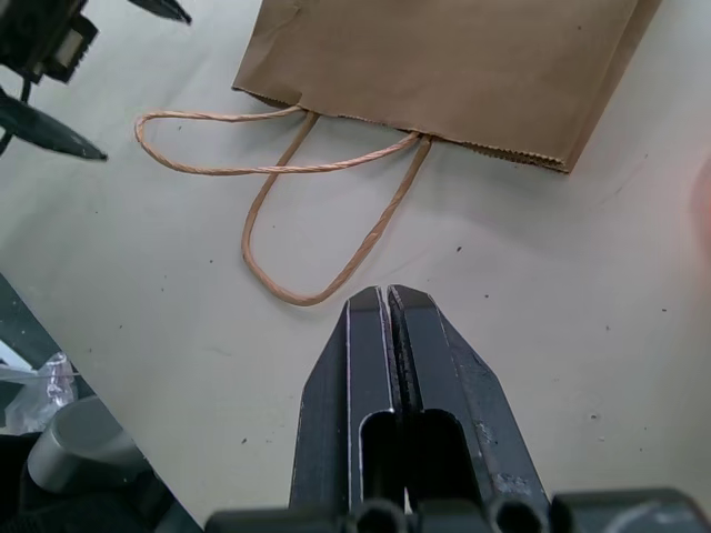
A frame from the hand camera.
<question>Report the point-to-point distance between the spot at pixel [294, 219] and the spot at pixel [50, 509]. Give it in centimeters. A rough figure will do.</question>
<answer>roughly 30 centimeters</answer>
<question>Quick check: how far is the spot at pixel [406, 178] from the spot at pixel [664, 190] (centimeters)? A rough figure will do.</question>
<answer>Just about 9 centimeters.</answer>
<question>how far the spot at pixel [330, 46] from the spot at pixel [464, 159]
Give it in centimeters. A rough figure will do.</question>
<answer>Close to 10 centimeters.</answer>
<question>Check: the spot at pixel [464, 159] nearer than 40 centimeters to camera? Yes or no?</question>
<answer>yes</answer>
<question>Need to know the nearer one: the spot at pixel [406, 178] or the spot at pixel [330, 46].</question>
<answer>The spot at pixel [406, 178], by the look of it.</answer>
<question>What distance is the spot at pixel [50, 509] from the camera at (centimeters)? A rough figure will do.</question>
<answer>Approximately 32 centimeters.</answer>
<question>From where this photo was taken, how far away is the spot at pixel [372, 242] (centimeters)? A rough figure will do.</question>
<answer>Looks like 18 centimeters.</answer>
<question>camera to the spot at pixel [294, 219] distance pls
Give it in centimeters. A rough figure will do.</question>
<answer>I'd say 21 centimeters.</answer>
